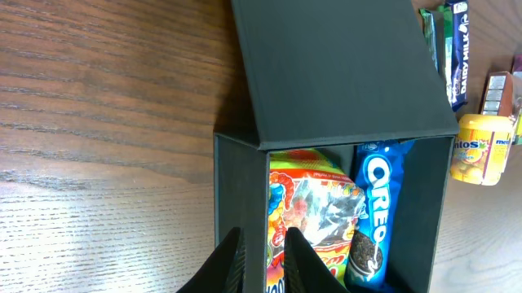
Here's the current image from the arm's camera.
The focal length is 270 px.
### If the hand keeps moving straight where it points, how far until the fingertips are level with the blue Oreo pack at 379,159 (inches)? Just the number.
6.2

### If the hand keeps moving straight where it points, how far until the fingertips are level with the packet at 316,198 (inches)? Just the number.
4.5

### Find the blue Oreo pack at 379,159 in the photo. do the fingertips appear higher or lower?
lower

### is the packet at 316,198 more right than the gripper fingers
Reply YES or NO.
YES

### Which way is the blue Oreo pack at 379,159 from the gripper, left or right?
right

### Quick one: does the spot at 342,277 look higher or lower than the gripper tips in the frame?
lower

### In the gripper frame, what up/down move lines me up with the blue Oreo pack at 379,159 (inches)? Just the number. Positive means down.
2.1

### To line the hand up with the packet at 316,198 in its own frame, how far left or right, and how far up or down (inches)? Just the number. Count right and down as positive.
1.8, 2.6

